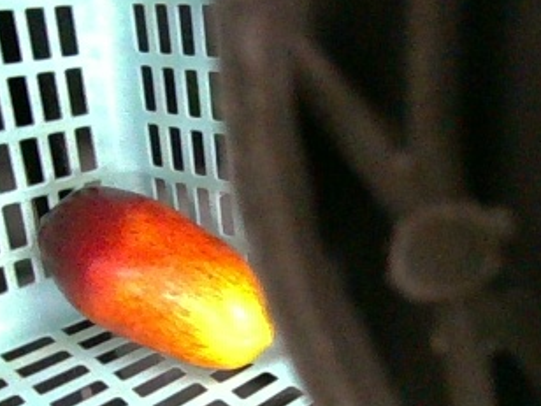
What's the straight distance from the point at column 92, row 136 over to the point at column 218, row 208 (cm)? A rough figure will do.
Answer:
About 7cm
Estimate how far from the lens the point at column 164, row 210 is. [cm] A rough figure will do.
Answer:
About 30cm
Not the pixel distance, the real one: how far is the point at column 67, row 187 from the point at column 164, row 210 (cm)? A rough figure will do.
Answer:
About 6cm
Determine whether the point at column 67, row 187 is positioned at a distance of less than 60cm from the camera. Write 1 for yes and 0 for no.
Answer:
1
